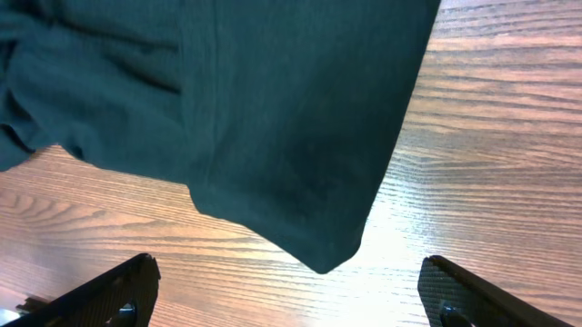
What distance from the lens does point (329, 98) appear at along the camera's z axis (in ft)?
0.64

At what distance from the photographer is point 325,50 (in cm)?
18.2

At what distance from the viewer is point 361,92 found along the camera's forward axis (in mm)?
187

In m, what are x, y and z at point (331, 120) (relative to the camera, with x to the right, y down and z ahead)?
(0.029, -0.028, 0.200)

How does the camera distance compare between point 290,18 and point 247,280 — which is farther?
point 247,280

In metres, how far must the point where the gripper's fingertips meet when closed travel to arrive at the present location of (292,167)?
0.13

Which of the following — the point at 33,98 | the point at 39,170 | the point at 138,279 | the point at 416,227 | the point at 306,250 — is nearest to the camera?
the point at 138,279

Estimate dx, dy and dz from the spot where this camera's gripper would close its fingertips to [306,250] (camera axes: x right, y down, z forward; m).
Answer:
(0.014, 0.036, 0.144)

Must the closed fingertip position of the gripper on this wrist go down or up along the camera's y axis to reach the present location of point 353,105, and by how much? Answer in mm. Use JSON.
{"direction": "up", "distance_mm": 72}

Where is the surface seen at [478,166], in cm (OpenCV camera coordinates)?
(12.0, 0.3, 18.4)

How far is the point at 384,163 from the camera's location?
202 millimetres

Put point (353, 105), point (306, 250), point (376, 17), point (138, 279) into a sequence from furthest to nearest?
point (306, 250) → point (353, 105) → point (376, 17) → point (138, 279)

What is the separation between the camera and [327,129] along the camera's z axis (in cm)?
20.2

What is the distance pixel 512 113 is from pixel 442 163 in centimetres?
4.6

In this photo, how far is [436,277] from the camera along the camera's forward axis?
85 millimetres

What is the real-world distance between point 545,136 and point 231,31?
201 millimetres

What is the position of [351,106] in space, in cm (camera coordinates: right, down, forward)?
(4.1, -3.6, 19.2)

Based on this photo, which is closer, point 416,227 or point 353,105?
point 353,105

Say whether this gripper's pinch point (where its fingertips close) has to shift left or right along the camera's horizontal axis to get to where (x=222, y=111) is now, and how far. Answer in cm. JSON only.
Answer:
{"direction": "left", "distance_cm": 5.0}

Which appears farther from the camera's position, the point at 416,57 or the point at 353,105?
the point at 353,105

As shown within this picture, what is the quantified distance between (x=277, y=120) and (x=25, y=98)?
9.75 inches

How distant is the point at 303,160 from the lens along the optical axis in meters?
0.22

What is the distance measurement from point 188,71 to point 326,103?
0.11m

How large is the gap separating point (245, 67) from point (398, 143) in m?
0.12

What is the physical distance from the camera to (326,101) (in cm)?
19.5

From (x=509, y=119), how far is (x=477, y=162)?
0.099ft

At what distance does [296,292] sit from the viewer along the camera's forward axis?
0.28 m
